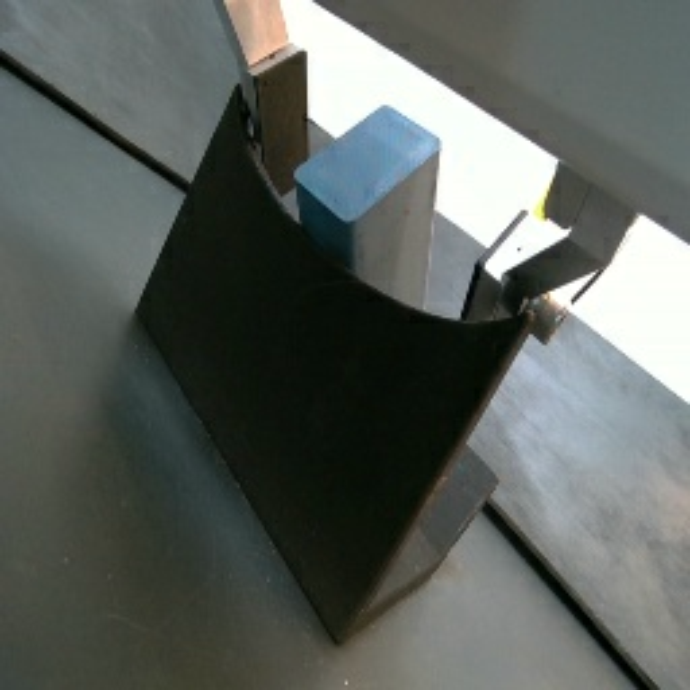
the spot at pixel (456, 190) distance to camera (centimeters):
60.5
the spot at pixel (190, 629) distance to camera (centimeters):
8.0
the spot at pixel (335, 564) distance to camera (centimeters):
10.7
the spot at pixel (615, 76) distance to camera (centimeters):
6.0
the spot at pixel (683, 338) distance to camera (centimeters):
41.9
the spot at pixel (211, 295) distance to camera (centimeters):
14.3
